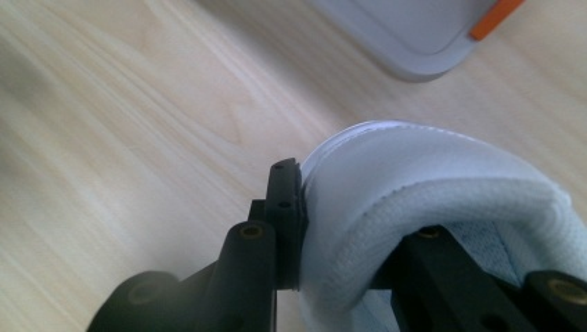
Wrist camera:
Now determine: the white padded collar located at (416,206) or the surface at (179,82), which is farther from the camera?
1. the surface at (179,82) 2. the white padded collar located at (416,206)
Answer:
1.
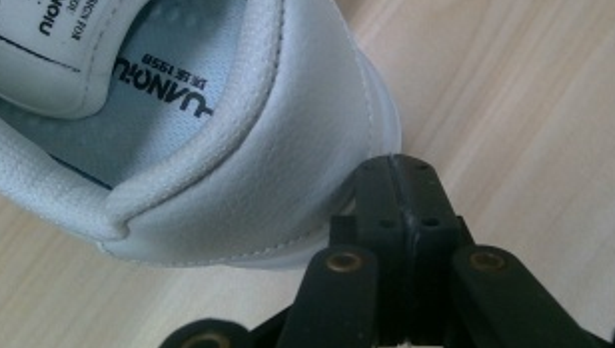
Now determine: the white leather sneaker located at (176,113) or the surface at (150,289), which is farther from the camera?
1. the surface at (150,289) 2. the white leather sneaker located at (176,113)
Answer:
1.
